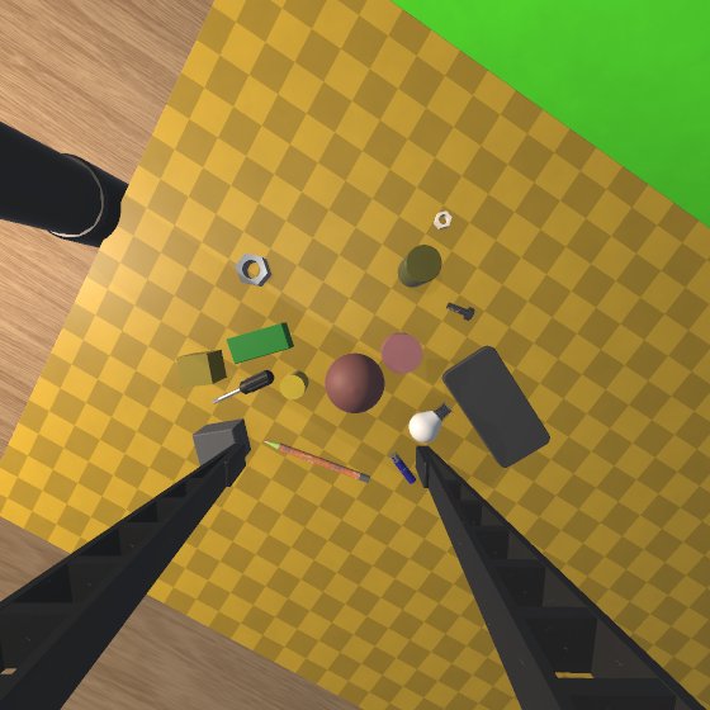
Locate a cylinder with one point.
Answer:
(294, 384)

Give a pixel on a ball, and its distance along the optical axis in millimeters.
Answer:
(354, 383), 294 millimeters

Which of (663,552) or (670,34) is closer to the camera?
(670,34)

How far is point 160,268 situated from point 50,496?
1.137 ft

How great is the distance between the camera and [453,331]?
13.79 inches

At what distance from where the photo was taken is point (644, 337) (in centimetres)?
34.7

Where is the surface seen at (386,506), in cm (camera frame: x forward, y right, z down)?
(38.5, 4.1, 20.0)

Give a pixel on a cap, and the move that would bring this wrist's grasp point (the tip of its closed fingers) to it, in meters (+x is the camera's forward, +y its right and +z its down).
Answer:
(401, 353), offset (0.205, 0.064, -0.046)

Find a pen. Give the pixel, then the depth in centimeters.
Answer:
[320,462], 36.8 centimeters

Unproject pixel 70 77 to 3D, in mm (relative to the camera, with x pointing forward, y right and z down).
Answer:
(884, -863, -840)

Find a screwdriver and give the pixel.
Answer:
(250, 384)

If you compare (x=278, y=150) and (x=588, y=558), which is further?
(x=588, y=558)

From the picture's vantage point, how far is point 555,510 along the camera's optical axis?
0.382 metres

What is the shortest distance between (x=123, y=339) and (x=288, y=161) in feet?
0.951

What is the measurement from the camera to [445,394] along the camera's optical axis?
362 millimetres

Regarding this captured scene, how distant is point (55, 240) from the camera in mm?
955

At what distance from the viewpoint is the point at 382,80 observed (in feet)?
1.027

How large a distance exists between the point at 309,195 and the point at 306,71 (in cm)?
12.5

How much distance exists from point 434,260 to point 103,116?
4.042 feet

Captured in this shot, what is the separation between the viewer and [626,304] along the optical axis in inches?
13.47

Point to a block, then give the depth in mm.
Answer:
(260, 342), 332 mm

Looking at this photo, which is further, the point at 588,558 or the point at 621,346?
the point at 588,558

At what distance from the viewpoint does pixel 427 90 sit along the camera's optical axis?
1.029ft
